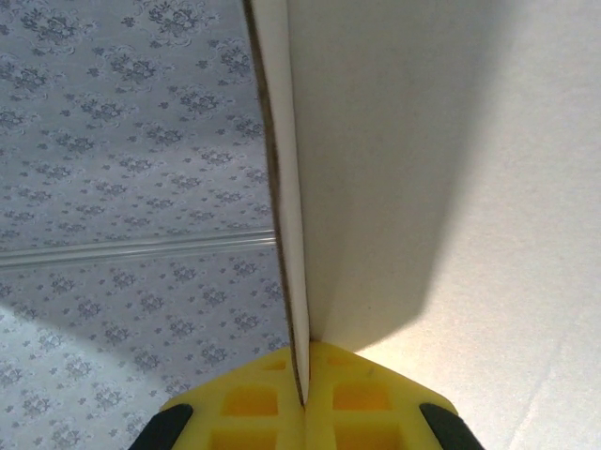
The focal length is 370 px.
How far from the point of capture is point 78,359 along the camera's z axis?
70.8 centimetres

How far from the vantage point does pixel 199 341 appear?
0.722 m

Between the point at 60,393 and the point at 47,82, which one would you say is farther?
the point at 60,393

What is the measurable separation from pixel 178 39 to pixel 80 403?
657mm

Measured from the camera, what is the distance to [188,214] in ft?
2.411

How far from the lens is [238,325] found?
0.736m

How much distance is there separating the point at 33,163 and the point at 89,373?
403 mm

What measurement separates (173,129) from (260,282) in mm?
374

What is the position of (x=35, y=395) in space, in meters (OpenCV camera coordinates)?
(-0.498, 0.317, 0.678)

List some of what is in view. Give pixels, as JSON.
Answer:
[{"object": "box", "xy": [451, 187]}]

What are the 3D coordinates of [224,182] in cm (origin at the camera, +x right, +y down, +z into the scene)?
(-13.7, -7.7, 65.5)

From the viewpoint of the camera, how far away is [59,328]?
29.02 inches

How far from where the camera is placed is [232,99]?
1.624 feet

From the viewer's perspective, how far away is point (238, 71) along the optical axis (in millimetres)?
456

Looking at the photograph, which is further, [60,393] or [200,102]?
[60,393]

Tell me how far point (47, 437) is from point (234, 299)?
39.9 cm

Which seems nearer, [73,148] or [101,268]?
[73,148]

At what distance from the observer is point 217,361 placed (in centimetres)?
70.3
